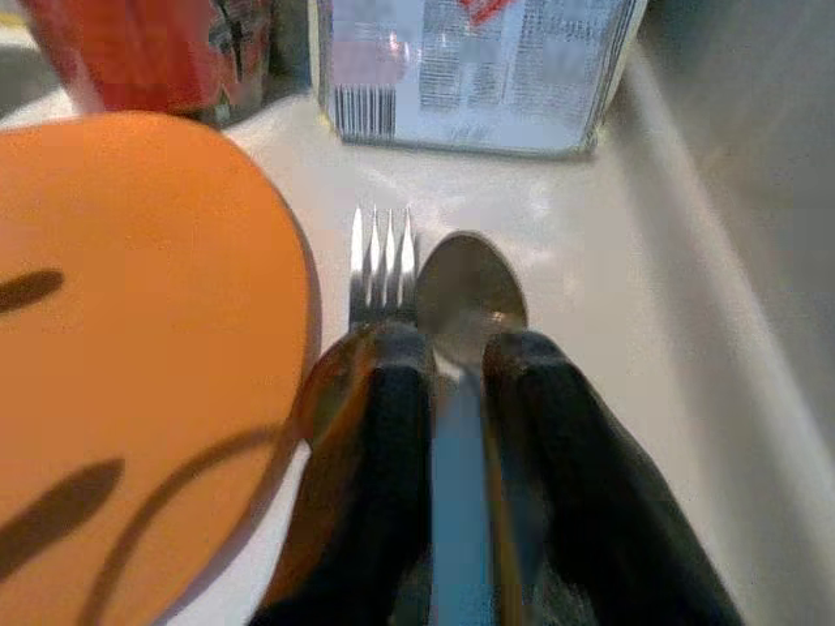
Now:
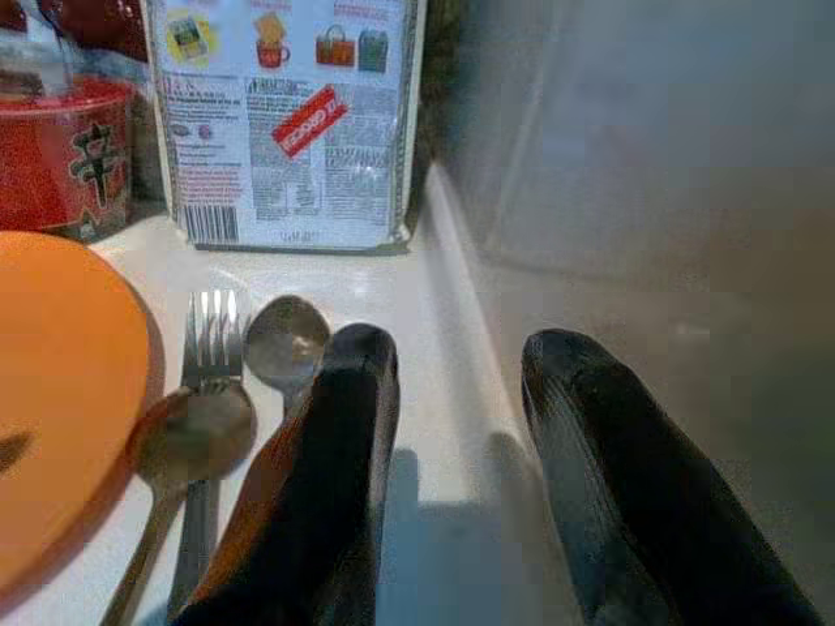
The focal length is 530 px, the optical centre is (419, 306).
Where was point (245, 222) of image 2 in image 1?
[406, 111]
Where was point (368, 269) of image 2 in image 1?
[552, 179]
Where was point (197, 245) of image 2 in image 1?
[345, 138]
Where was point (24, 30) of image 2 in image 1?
out of view
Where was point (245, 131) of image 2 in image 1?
out of view
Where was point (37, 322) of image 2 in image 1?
[178, 232]
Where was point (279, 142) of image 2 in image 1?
[465, 4]
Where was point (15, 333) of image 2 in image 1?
[155, 243]
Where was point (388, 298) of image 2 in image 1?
[581, 223]
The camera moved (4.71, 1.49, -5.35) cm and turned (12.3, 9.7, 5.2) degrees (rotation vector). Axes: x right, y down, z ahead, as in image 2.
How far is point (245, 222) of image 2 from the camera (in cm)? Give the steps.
Match in image 1: (406, 111)
Lens distortion: small
Without the rotation = (406, 111) rotated by (-12.3, -9.7, -5.2) degrees = (306, 236)
Parallax in x = 306 - 245 = 61 px
Pixels from centre = 306 - 419 = -113 px
Depth = (focal length * move right - pixels from centre * move ahead) / parallax = (530 * 4.71 - (-113) * (-5.35)) / 61 = (2496.3 - 604.55) / 61 = 1891.75 / 61 = 31.0 cm
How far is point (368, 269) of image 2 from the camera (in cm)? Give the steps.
Match in image 1: (552, 179)
Lens distortion: small
Without the rotation = (552, 179) rotated by (-12.3, -9.7, -5.2) degrees = (451, 290)
Parallax in x = 451 - 368 = 83 px
Pixels from centre = 451 - 419 = 32 px
Depth = (focal length * move right - pixels from centre * move ahead) / parallax = (530 * 4.71 - 32 * (-5.35)) / 83 = (2496.3 - (-171.2)) / 83 = 2667.5 / 83 = 32.1 cm
